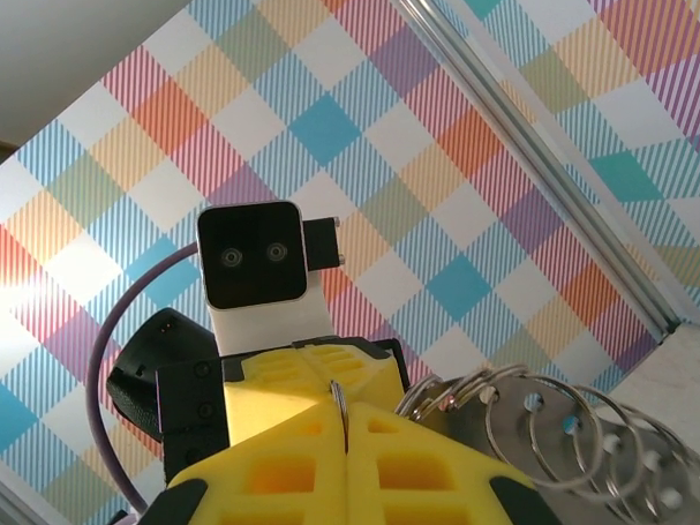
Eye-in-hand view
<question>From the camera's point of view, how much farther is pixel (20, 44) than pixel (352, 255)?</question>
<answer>Roughly 27.1 cm</answer>
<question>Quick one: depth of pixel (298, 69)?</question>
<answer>Roughly 72.4 cm</answer>
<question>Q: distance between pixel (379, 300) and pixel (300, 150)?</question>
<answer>Roughly 28.1 cm</answer>
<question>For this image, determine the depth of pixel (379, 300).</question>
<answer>Roughly 76.9 cm</answer>
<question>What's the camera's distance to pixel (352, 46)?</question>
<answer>Roughly 73.2 cm</answer>
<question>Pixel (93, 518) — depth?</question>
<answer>Roughly 73.2 cm</answer>
